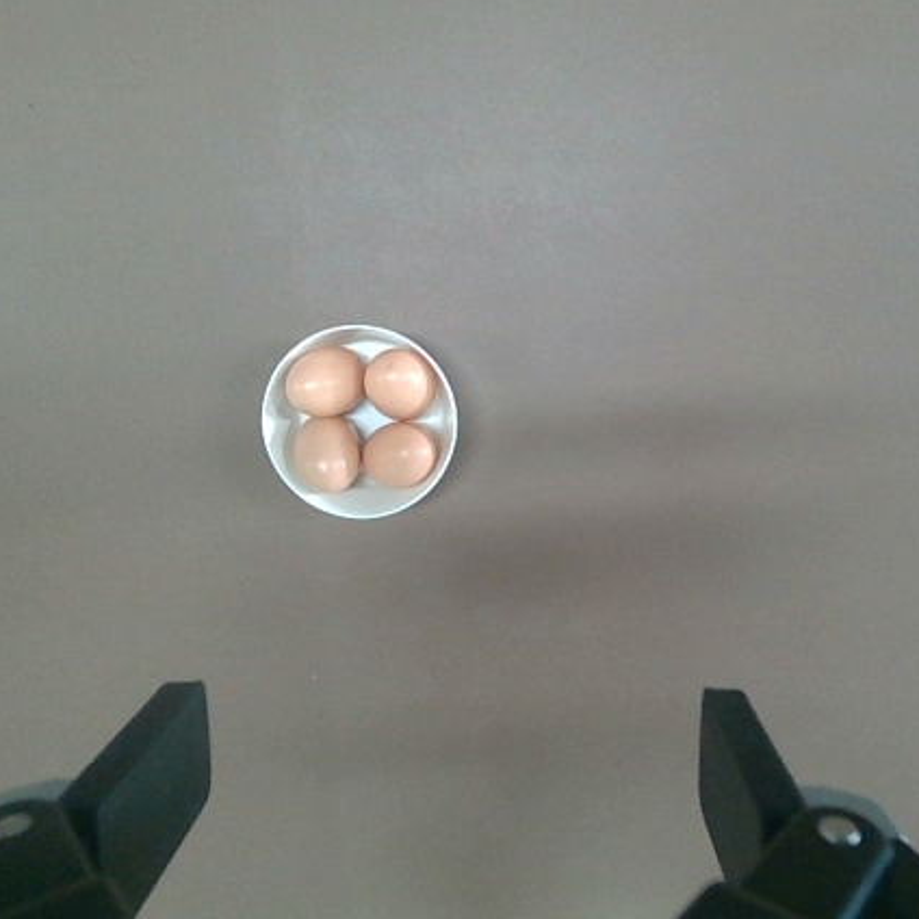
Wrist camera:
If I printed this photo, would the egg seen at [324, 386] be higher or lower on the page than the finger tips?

higher

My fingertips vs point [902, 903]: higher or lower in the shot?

higher

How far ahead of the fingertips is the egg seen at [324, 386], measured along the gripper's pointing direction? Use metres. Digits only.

0.346

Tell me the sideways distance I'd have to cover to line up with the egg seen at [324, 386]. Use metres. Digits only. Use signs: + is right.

-0.103

